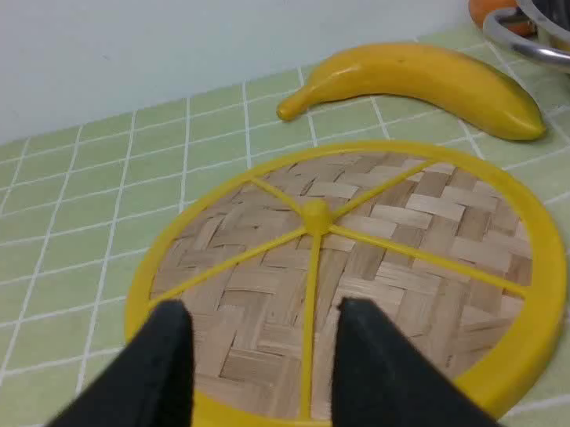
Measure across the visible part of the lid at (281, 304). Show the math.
Real span ≈ 20.9 cm
Opposite edges: (125, 333), (566, 254)
Span in pixels = √((566 - 125)² + (333 - 254)²) = 448 px
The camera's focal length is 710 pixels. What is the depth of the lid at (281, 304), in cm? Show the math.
Depth = focal length × real span / span in pixels = 710 × 20.9 / 448 = 33.1 cm
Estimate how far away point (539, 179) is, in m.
0.383
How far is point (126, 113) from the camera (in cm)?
56.3
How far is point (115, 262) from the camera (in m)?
0.411
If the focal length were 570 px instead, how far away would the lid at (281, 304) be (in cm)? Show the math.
Depth = focal length × real span / span in pixels = 570 × 20.9 / 448 = 26.6 cm
